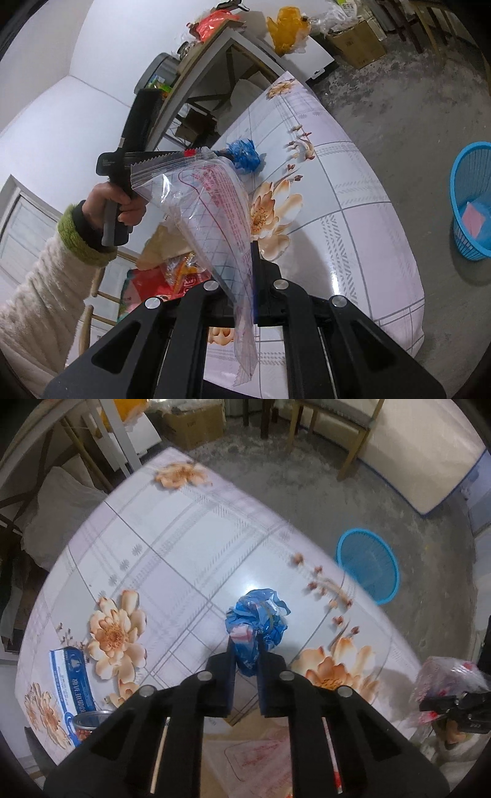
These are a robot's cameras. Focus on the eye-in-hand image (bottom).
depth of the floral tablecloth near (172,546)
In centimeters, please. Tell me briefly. That's 19.3 cm.
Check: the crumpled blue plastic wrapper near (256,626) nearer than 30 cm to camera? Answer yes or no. Yes.
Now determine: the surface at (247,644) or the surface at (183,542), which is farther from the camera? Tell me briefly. The surface at (183,542), it's more distant.
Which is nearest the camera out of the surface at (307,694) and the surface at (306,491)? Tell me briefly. The surface at (307,694) sits closer.
